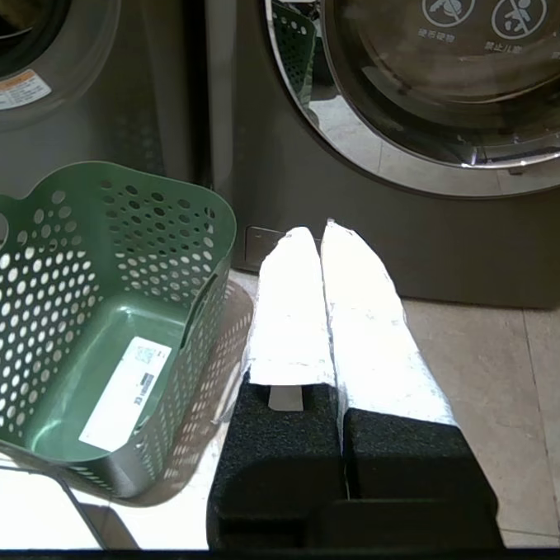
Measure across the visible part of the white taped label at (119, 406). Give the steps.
Physical size ≈ 19.0 cm
Endpoints: (98, 447), (155, 342)
Size in pixels = √((155 − 98)² + (447 − 342)²) = 119 px
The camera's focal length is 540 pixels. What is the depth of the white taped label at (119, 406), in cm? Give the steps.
Depth = focal length × physical size / size in pixels = 540 × 19.0 / 119 = 86.2 cm
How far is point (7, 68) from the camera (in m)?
0.71
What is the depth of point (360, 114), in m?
0.68
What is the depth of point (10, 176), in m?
0.88
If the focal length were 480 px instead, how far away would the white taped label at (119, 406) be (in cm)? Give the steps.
Depth = focal length × physical size / size in pixels = 480 × 19.0 / 119 = 76.6 cm
